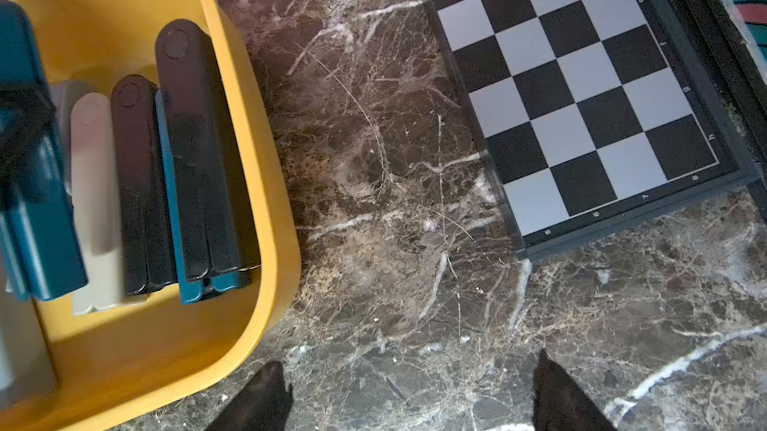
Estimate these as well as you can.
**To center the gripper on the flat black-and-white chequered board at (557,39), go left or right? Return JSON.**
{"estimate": "right"}

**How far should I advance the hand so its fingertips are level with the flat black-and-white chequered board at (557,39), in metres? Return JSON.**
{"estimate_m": 0.16}

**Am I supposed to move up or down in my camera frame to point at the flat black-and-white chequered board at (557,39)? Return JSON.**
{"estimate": "up"}

